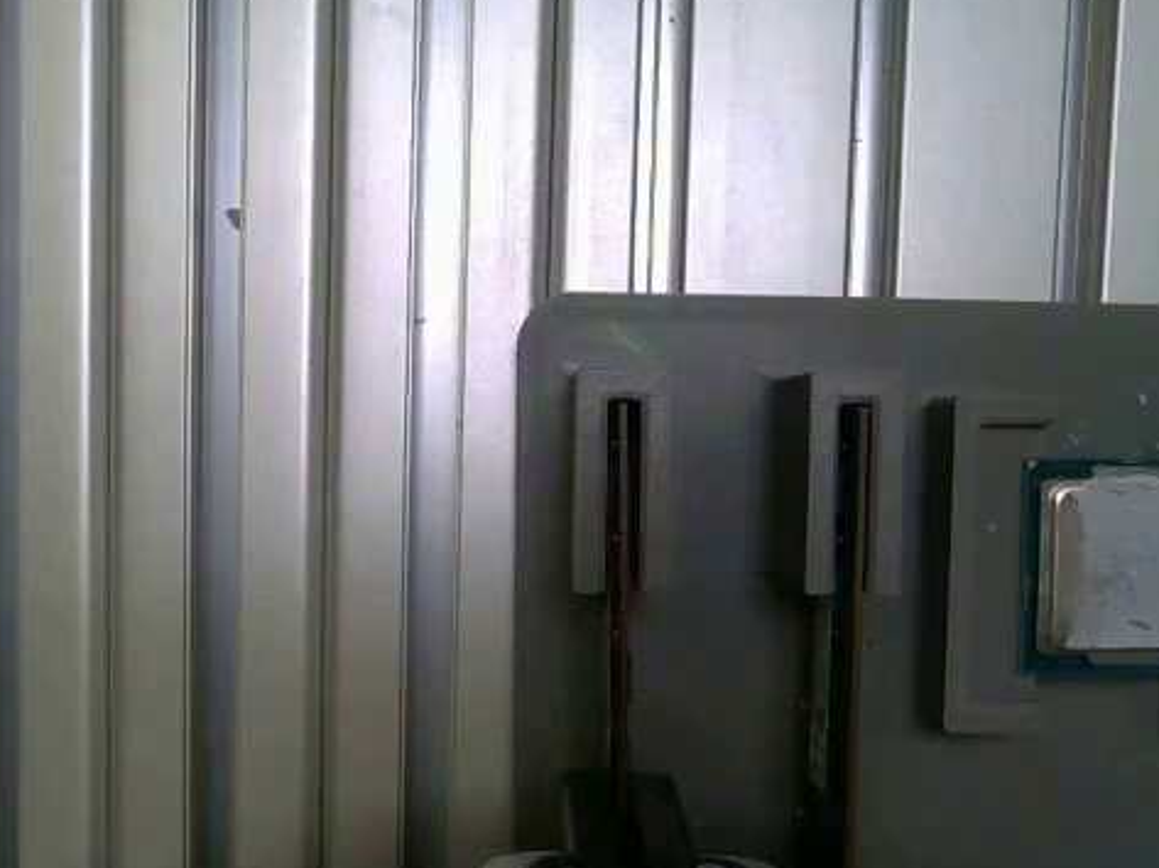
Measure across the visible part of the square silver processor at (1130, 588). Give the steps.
Actual size ≈ 3.3 cm
Opposite edges: (1128, 661), (1134, 468)
Apparent size = √((1134 - 1128)² + (661 - 468)²) = 193 px
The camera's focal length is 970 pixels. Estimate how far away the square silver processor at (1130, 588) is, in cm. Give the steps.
Distance from the camera = focal length × actual size / apparent size = 970 × 3.3 / 193 = 16.6 cm
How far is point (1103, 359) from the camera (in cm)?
16.9
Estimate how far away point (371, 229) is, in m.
0.17
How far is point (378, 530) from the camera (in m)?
0.18
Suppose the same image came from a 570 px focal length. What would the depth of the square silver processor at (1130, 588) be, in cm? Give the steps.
Distance from the camera = focal length × actual size / apparent size = 570 × 3.3 / 193 = 9.7 cm
